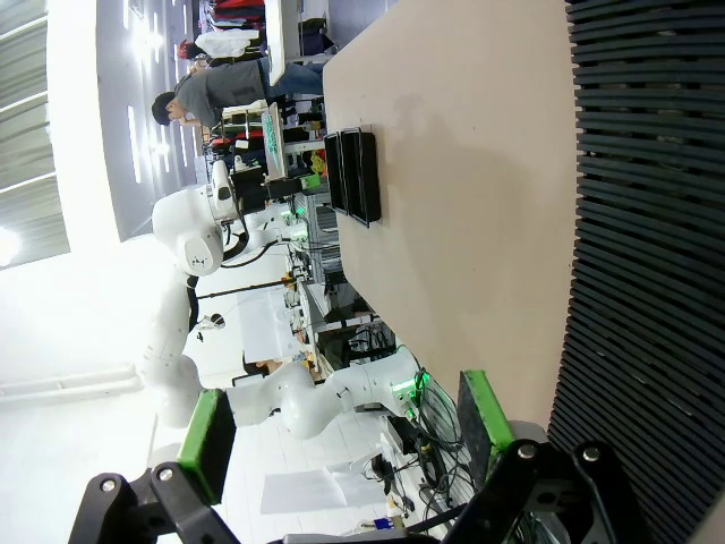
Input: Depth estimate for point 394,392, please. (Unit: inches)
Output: 43.0 inches
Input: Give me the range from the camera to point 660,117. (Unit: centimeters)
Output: 17.9 centimeters
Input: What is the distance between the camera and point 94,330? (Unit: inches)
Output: 145.7 inches
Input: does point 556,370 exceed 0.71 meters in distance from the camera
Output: no
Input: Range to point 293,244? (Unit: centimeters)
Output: 277.2 centimeters
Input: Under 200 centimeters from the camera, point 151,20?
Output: no
